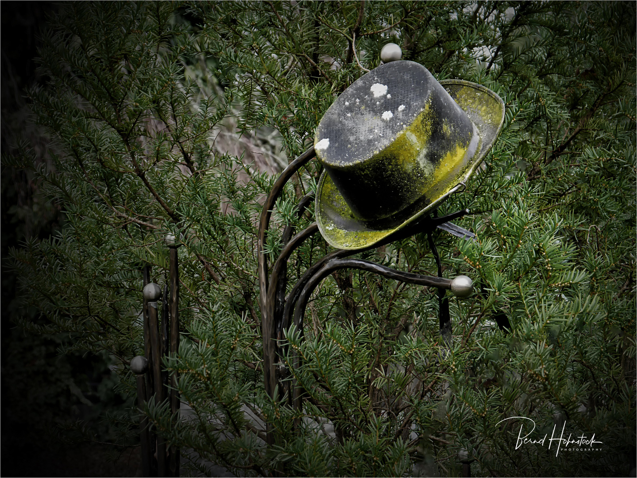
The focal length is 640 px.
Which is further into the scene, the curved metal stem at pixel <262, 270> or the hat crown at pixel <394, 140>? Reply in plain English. Seen from the camera, of the curved metal stem at pixel <262, 270> and the hat crown at pixel <394, 140> the further one is the curved metal stem.
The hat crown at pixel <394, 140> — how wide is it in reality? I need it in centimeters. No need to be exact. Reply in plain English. Side to side, the width of the hat crown at pixel <394, 140> is about 18 cm.
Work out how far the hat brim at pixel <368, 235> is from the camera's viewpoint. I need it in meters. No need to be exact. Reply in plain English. The camera is separated from the hat brim at pixel <368, 235> by 0.85 m.
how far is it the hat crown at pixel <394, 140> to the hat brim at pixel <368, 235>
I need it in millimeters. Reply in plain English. The actual distance between the hat crown at pixel <394, 140> and the hat brim at pixel <368, 235> is close to 133 mm.
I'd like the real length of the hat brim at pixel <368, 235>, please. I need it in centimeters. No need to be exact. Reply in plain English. The actual length of the hat brim at pixel <368, 235> is close to 32 cm.
